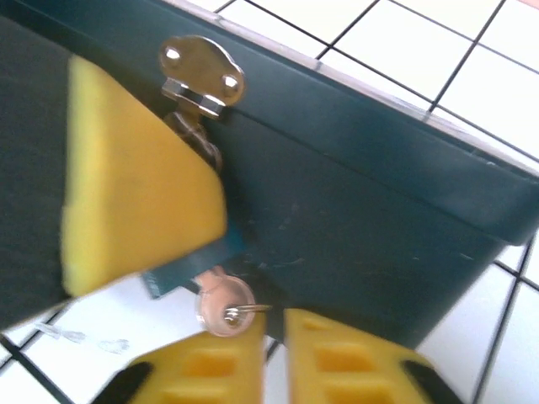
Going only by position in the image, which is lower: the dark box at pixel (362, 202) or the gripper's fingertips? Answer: the gripper's fingertips
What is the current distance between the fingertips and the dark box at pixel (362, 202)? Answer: 1.7 in
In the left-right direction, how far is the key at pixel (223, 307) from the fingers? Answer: left 0.5 in
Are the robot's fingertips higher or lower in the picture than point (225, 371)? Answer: higher
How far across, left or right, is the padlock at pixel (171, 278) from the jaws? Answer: left 0.9 in
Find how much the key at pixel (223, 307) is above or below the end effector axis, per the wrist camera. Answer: up 0.7 in
